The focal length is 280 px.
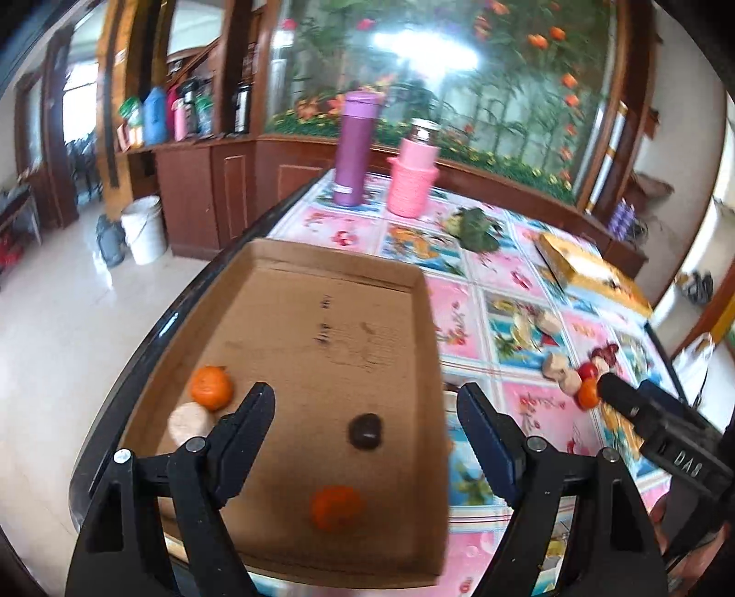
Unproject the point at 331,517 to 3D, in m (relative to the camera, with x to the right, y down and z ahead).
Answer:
(-0.020, 0.118, 0.128)

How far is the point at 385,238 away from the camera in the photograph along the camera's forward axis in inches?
16.99

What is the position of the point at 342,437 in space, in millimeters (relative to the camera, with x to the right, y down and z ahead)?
(-18, 93, 190)

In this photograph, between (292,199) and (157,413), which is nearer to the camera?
(157,413)

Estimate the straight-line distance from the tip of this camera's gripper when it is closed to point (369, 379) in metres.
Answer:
0.10

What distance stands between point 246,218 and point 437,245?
52.83 inches

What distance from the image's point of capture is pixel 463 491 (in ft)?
0.56

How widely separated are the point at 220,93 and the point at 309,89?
0.48 metres

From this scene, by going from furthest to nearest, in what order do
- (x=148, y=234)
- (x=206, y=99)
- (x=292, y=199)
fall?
1. (x=148, y=234)
2. (x=206, y=99)
3. (x=292, y=199)

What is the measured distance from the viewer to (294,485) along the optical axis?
15.8 centimetres

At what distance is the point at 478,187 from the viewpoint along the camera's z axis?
1207 millimetres

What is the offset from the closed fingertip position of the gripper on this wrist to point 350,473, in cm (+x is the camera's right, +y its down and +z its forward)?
(-1.1, 7.8, 4.0)

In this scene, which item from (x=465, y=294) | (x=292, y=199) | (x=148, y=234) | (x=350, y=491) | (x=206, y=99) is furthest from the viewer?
(x=148, y=234)

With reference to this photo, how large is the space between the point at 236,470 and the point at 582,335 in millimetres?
451

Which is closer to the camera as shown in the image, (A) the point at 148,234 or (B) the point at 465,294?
(B) the point at 465,294

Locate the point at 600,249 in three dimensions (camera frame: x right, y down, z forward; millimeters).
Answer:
(1318, -338, 1159)

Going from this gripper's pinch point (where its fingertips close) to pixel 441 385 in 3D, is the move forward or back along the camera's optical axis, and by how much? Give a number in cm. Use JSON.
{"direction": "forward", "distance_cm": 6.6}

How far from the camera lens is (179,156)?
1.07 metres

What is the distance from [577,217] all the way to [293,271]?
5.197 feet

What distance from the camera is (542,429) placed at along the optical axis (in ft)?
0.70

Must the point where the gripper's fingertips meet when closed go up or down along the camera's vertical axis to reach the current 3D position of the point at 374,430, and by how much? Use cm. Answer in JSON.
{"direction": "down", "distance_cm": 4.8}

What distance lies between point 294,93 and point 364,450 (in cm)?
152.0

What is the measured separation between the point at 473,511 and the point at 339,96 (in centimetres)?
146.7

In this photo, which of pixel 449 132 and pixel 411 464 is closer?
pixel 411 464

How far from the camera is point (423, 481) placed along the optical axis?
165 mm

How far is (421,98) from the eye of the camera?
3.445 ft

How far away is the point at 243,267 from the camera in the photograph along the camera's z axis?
0.972ft
